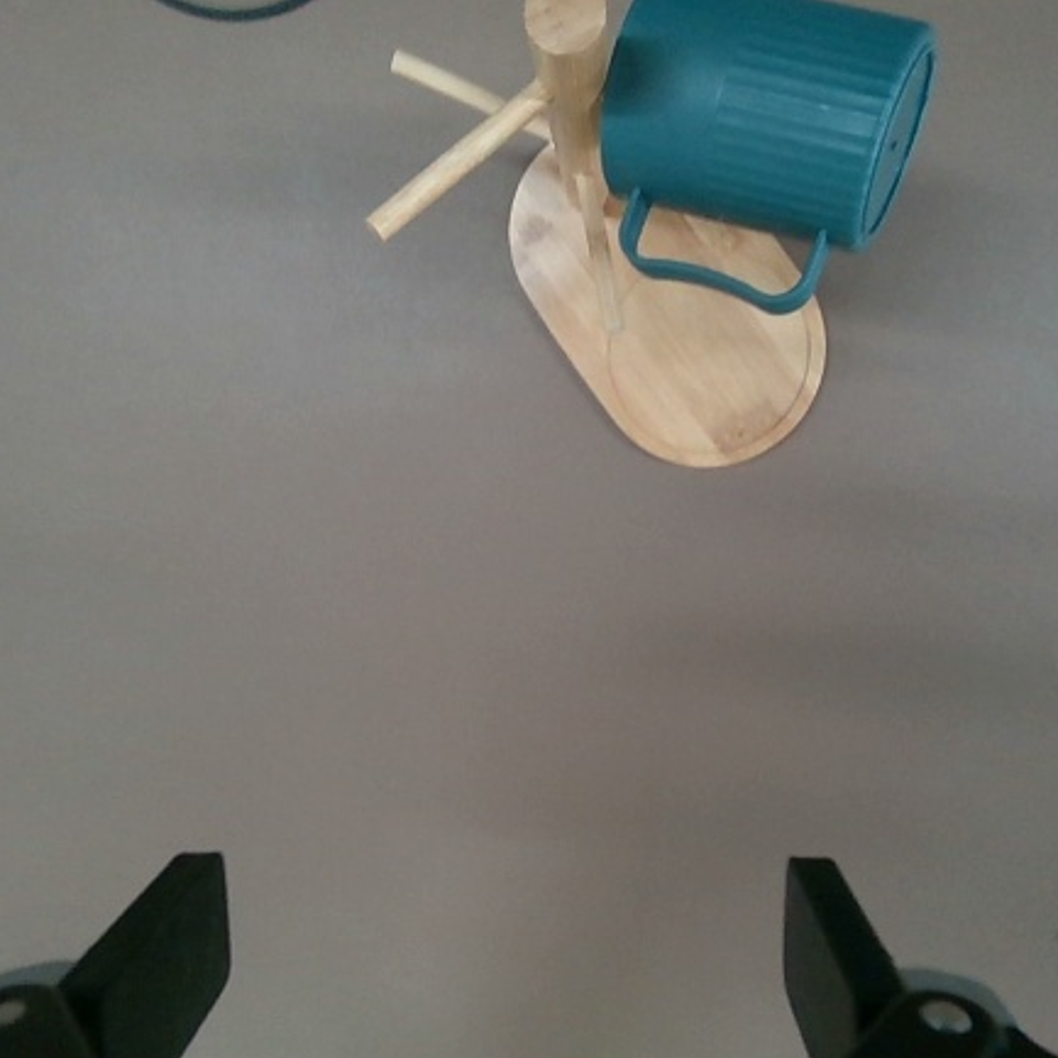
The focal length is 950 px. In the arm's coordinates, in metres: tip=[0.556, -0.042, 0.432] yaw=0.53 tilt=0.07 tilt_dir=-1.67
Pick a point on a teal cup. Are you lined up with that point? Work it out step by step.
Teal cup: pixel (761, 106)
Where the gripper would land: (577, 555)
Gap right in the picture ≈ 0.071 m
Gap up in the picture ≈ 0.184 m
Picture right, in the arm's axes = (cos(yaw), sin(yaw)) = (cos(0.53), sin(0.53)) = (0.863, 0.506)
Picture up, in the arm's axes = (-sin(yaw), cos(yaw)) = (-0.506, 0.863)
Move = gap right × picture right + gap up × picture up = 0.071 × (0.863, 0.506) + 0.184 × (-0.506, 0.863) = (-0.032, 0.195) m
Target = tip + move = (0.556, -0.042) + (-0.032, 0.195) = (0.524, 0.153) m
Length of the move = √((-0.032)² + 0.195²) = 0.198 m
Lined up (within 0.02 m)? 0.198 ≥ 0.02, so no
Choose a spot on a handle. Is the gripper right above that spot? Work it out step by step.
Handle: pixel (631, 226)
Where the gripper would land: (577, 555)
Gap right in the picture ≈ 0.030 m
Gap up in the picture ≈ 0.155 m
Picture right, in the arm's axes = (cos(yaw), sin(yaw)) = (cos(0.53), sin(0.53)) = (0.863, 0.506)
Picture up, in the arm's axes = (-sin(yaw), cos(yaw)) = (-0.506, 0.863)
Move = gap right × picture right + gap up × picture up = 0.030 × (0.863, 0.506) + 0.155 × (-0.506, 0.863) = (-0.053, 0.149) m
Target = tip + move = (0.556, -0.042) + (-0.053, 0.149) = (0.503, 0.107) m
Length of the move = √((-0.053)² + 0.149²) = 0.158 m
Lined up (within 0.02 m)? 0.158 ≥ 0.02, so no
